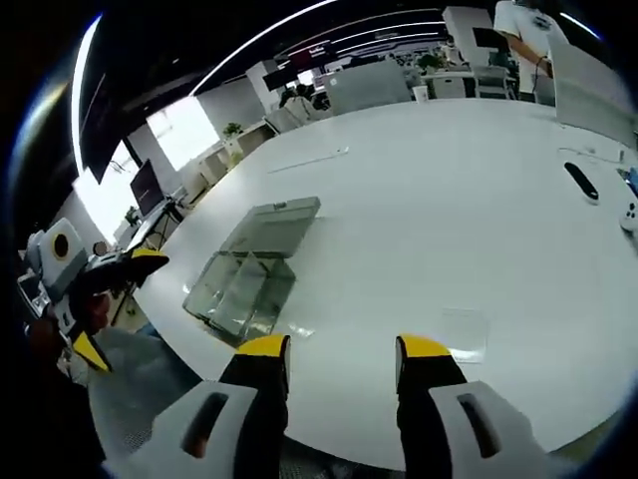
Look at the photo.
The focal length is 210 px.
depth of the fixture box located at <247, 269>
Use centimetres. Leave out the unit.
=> 25.4
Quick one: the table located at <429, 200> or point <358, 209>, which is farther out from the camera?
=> point <358, 209>
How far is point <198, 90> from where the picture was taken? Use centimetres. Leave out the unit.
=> 348.1
